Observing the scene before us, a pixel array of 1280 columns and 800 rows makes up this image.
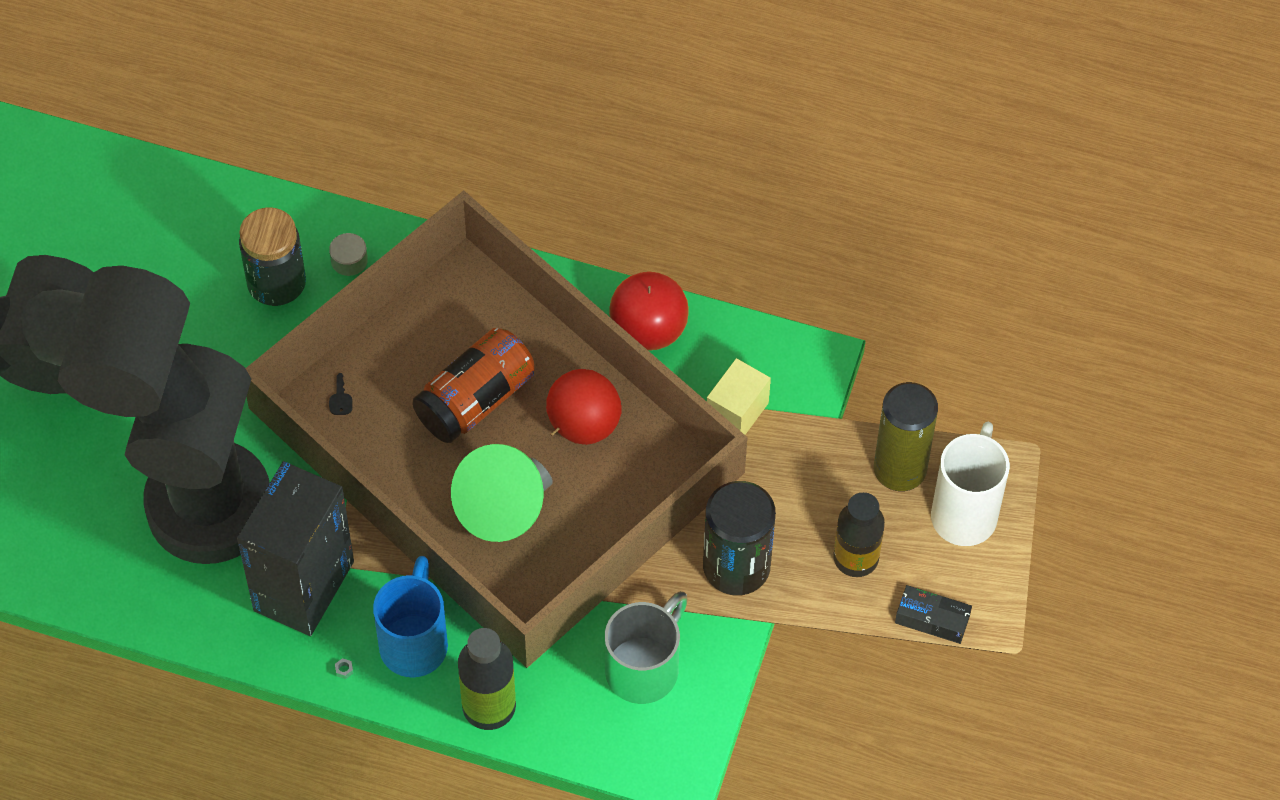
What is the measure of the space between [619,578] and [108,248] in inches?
25.65

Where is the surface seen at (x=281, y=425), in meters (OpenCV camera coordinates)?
(-0.353, 0.025, 3.198)

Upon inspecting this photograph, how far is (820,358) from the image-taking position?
3281mm

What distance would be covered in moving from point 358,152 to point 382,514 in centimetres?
140.7

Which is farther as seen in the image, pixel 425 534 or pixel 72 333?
pixel 425 534

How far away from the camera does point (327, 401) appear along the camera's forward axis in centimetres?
324.8

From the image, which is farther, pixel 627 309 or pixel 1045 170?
pixel 1045 170

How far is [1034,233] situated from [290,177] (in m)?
1.02

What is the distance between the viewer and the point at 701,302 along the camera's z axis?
10.866ft

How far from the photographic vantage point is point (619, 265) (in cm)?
437.8

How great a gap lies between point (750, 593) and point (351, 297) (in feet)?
1.63

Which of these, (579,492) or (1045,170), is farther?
(1045,170)

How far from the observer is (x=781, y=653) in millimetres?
4101

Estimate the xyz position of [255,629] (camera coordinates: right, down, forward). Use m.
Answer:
(-0.371, 0.221, 3.131)

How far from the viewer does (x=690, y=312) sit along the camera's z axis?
330.6cm

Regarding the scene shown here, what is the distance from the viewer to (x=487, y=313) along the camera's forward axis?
3.30 meters

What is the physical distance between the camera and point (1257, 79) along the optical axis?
453.2 cm

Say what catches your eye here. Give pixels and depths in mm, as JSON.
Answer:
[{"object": "cylinder", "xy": [348, 254], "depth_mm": 3308}, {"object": "box", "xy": [296, 548], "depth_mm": 2993}]
